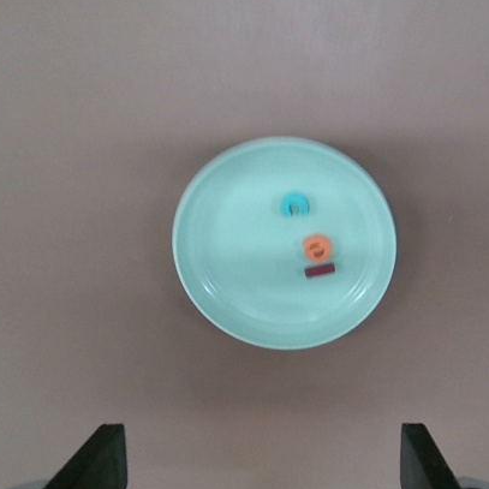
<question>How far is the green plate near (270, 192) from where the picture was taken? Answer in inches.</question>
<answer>16.3</answer>
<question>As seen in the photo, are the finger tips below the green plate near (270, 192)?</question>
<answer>yes</answer>
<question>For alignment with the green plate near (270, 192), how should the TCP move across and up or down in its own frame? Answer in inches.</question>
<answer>left: 0.4, then up: 3.8</answer>
